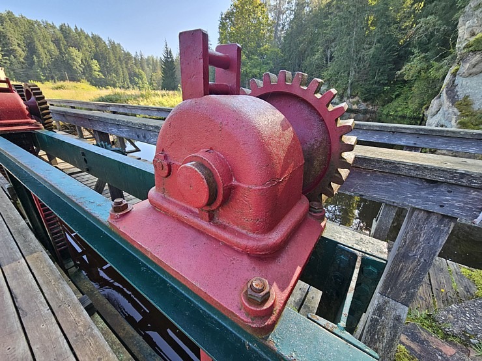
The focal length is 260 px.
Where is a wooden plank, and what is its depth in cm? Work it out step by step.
Location: (114, 106)
Edges: (48, 101), (169, 112)
Size in pixels = sqrt((169 - 48)^2 + (112 - 101)^2) = 121 px
Actual size: about 165.8 cm
Distance = focal length * actual size / size in pixels = 260 * 165.8 / 121 = 356.3 cm
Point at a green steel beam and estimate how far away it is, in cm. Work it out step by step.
Location: (99, 162)
Edges: (33, 134), (153, 185)
Size in pixels = sqrt((153 - 33)^2 + (185 - 134)^2) = 130 px
Actual size: about 54.3 cm
Distance = focal length * actual size / size in pixels = 260 * 54.3 / 130 = 108.6 cm
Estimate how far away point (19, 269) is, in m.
1.279
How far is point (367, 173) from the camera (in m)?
0.953
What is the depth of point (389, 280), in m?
0.939
